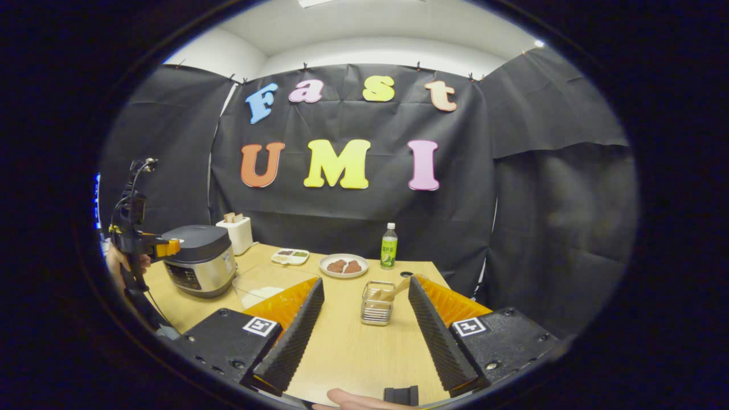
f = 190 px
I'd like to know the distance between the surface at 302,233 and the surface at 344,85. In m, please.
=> 1.077 m
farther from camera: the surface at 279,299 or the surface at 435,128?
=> the surface at 435,128
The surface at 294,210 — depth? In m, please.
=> 0.972 m
